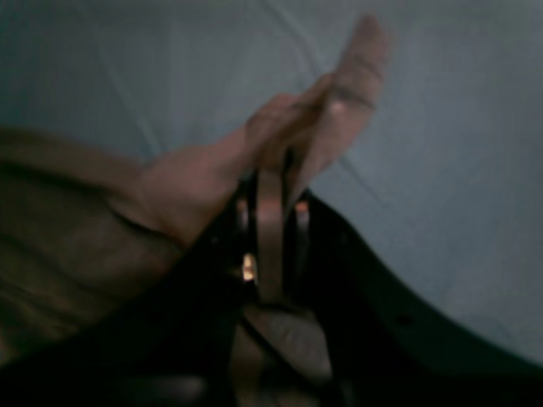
* **farther-by pixel (216, 83) vs pixel (426, 134):** 68 mm
* **camera-to-pixel (177, 45) distance:** 271 mm
* **viewer distance to pixel (120, 118):** 287 mm
* **d(pixel (216, 83), pixel (279, 20)):** 67 mm
